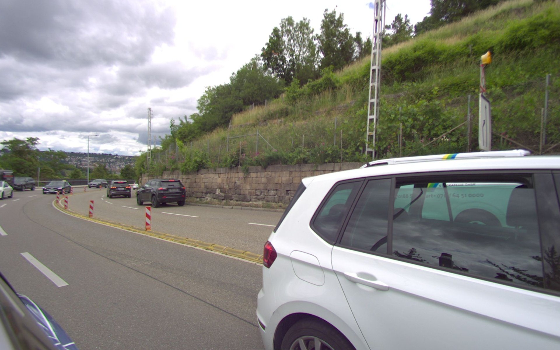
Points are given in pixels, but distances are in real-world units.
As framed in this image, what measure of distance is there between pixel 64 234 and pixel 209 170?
9734mm

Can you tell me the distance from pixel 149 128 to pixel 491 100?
30422 mm

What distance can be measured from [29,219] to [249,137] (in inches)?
450

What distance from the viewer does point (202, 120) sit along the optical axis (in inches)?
1295

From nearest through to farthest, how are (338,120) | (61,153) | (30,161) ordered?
1. (338,120)
2. (30,161)
3. (61,153)

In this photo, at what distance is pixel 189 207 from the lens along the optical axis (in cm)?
1697

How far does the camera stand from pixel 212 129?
32.7 meters

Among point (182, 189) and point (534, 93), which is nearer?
point (534, 93)

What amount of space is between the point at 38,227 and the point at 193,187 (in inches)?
375

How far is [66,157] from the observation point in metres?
62.0

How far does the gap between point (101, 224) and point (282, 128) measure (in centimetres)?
1062

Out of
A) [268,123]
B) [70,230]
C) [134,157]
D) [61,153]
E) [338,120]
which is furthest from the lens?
[61,153]

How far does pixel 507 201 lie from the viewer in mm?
1249

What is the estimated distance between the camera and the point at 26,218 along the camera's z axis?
1239 centimetres

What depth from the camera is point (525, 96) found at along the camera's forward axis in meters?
9.13

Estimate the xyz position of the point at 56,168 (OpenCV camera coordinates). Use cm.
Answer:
(-4571, -118, 6060)

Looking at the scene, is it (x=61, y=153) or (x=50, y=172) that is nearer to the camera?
(x=50, y=172)

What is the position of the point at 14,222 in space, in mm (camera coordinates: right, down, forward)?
(-9992, 1788, 11113)

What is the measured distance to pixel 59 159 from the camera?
200 feet

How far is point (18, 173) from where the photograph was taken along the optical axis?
175ft

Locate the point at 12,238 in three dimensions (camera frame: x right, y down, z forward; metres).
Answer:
(-6.95, 1.66, 7.69)

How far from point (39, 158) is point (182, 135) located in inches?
1708

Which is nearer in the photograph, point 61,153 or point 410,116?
point 410,116
